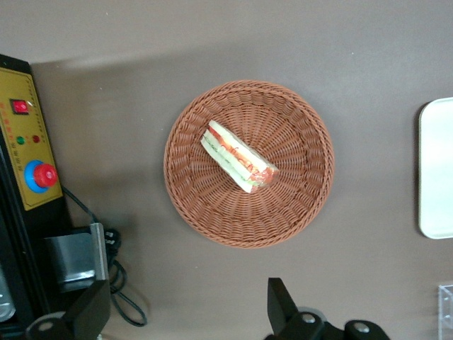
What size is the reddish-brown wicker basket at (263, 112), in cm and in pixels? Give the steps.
Physical size ≈ 29.0 cm
Edge pixels: (164, 163), (333, 163)
Size in the image = 333 - 164 = 169 px
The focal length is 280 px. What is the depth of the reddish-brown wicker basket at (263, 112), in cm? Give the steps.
Distance = focal length * physical size / size in the image = 280 * 29.0 / 169 = 48.0 cm
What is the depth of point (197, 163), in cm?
51.7
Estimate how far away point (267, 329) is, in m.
0.589
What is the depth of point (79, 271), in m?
0.516
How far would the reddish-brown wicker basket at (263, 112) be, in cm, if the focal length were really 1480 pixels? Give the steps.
Distance = focal length * physical size / size in the image = 1480 * 29.0 / 169 = 254.0 cm
